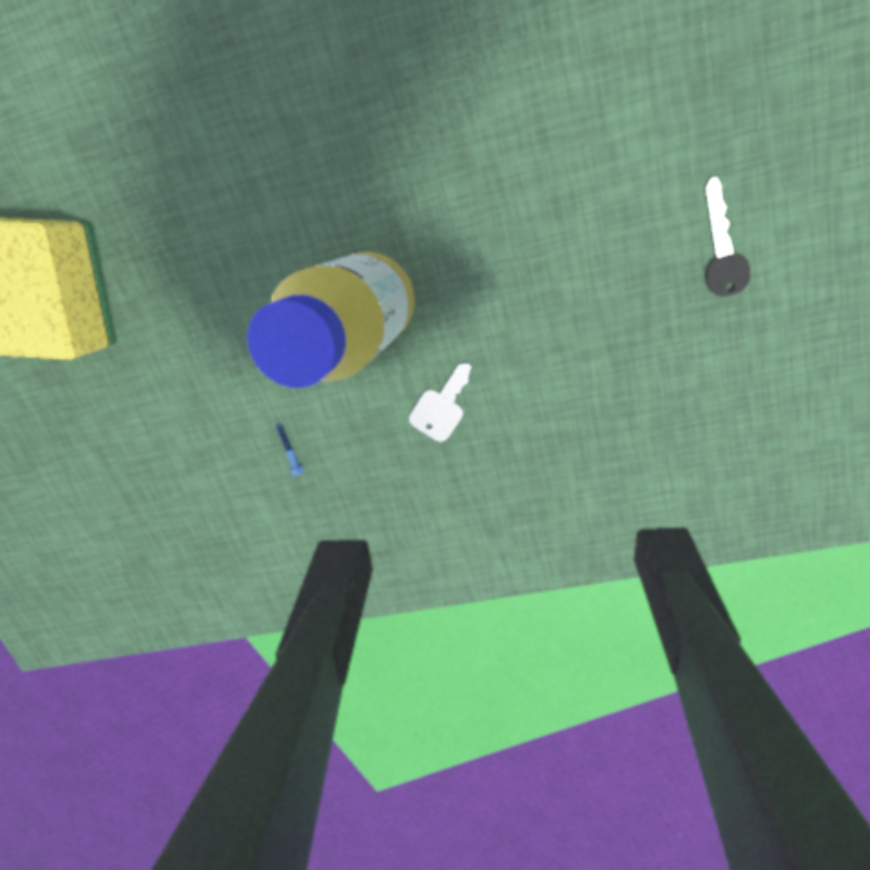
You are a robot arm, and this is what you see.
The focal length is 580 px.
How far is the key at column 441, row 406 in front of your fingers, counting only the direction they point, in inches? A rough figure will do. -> Approx. 7 in.
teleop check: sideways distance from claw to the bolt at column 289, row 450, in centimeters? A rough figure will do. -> Around 11 cm left.
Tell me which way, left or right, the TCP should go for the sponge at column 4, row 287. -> From what I can see, left.
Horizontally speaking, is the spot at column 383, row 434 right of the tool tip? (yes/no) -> no
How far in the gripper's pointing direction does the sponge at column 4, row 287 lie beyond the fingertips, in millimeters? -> Approximately 181 mm.
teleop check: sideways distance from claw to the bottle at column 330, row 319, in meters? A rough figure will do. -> 0.06 m left to line up with the bottle at column 330, row 319.
